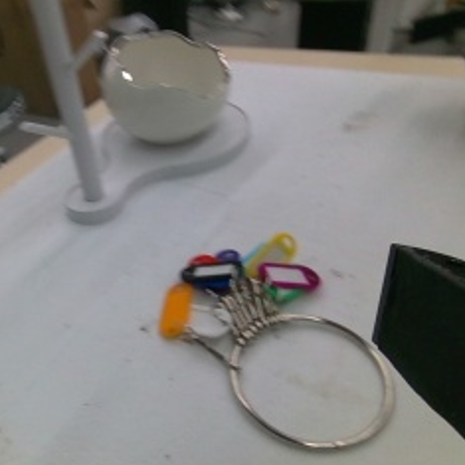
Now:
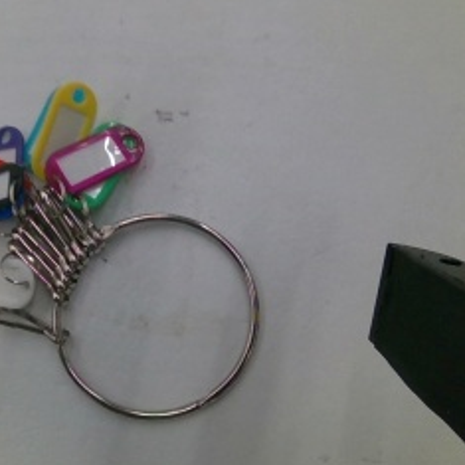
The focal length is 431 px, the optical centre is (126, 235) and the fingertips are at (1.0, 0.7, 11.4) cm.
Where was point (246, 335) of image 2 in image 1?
[377, 413]
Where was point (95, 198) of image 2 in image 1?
[283, 296]
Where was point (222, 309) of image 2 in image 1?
[361, 391]
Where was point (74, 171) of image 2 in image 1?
[276, 275]
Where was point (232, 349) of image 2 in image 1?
[364, 418]
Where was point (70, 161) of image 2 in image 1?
[274, 270]
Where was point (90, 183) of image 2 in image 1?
[284, 284]
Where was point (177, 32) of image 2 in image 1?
[353, 236]
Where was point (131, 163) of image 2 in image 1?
[312, 286]
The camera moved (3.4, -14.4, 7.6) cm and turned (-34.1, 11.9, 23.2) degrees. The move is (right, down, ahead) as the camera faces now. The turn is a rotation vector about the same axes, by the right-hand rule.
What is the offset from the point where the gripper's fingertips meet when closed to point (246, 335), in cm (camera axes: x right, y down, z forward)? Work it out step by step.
Same point in image 1: (377, 413)
Lens distortion: small
Corrected for the turn = (377, 413) rotated by (34.1, -11.9, -23.2) degrees = (263, 62)
Parallax in y = 62 - 335 = -273 px
Pixels from centre = 62 - 235 = -173 px
Depth = (focal length * move down - pixels from centre * move ahead) / parallax = (431 * (-14.4) - (-173) * 7.6) / (-273) = (-6206.4 - (-1314.8)) / (-273) = -4891.6 / (-273) = 17.9 cm
Right of the camera = (x - centre x) * depth / focal length = (246 - 126) * 17.9 / 431 = 5.0 cm
Down from the camera = (y - centre y) * depth / focal length = (335 - 235) * 17.9 / 431 = 4.2 cm
From the fingertips = (right, down, depth) - fingertips = (5.0, 4.2, 17.9) - (1.0, 0.7, 11.4) = (4.0, 3.5, 6.5) cm
Would closing now pinch that exact spot? no
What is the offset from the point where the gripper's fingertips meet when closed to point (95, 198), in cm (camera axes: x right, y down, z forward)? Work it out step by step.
Same point in image 1: (283, 296)
Lens distortion: small
Corrected for the turn = (283, 296) rotated by (34.1, -11.9, -23.2) degrees = (158, -23)
Parallax in y = -23 - 198 = -221 px
Pixels from centre = -23 - 235 = -258 px
Depth = (focal length * move down - pixels from centre * move ahead) / parallax = (431 * (-14.4) - (-258) * 7.6) / (-221) = (-6206.4 - (-1960.8)) / (-221) = -4245.6 / (-221) = 19.2 cm
Right of the camera = (x - centre x) * depth / focal length = (95 - 126) * 19.2 / 431 = -1.4 cm
Down from the camera = (y - centre y) * depth / focal length = (198 - 235) * 19.2 / 431 = -1.6 cm
From the fingertips = (right, down, depth) - fingertips = (-1.4, -1.6, 19.2) - (1.0, 0.7, 11.4) = (-2.4, -2.3, 7.8) cm
Would closing now pinch that exact spot? no
